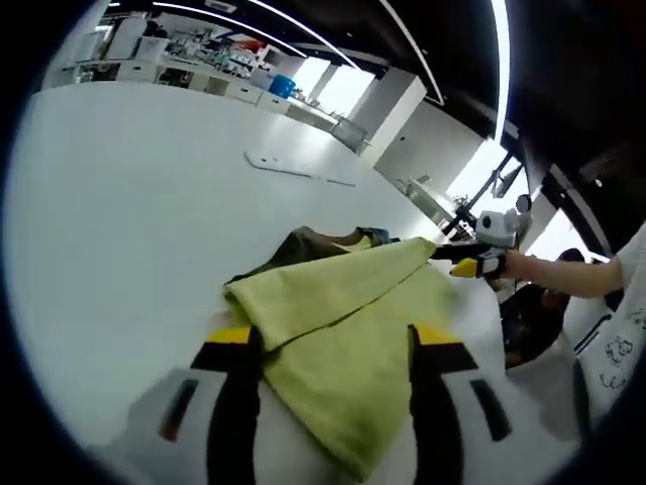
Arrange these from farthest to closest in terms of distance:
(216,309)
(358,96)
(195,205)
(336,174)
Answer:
(358,96)
(336,174)
(195,205)
(216,309)

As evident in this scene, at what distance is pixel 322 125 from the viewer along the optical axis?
9.531 feet

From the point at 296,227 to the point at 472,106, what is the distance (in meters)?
4.97

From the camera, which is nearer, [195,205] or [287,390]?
[287,390]

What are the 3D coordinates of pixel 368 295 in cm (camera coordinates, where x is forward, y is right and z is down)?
(21.2, 3.8, 6.2)

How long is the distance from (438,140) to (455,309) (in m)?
5.21

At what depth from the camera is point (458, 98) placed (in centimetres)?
326.0

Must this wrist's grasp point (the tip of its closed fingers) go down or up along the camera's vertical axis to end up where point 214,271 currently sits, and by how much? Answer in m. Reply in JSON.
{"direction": "up", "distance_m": 0.023}

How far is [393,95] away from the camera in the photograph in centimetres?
369.5

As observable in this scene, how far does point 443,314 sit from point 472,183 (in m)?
4.95

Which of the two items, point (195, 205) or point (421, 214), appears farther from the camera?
point (421, 214)

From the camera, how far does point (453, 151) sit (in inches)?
162.97

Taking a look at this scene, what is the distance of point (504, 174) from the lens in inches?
58.27

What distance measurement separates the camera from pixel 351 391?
4.65 inches

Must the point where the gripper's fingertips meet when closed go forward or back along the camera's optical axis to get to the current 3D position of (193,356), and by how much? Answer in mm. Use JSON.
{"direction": "back", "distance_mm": 36}

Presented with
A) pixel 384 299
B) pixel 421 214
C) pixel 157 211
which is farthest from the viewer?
pixel 421 214

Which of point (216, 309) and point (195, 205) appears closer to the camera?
point (216, 309)

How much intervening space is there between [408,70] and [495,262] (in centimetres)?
509.8

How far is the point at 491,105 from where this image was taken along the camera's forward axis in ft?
8.42

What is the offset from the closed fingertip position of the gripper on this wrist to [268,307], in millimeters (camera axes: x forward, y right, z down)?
(8, -40, -2)

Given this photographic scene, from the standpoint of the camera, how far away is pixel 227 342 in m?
0.08

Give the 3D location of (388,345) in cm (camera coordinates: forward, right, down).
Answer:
(17.2, 5.1, 10.0)

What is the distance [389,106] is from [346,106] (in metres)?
1.57

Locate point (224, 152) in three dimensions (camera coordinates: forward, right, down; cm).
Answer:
(29.2, -17.4, -13.5)

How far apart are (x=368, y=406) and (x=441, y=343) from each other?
81mm

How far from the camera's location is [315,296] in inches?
6.43

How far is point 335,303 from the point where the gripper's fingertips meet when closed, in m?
0.05
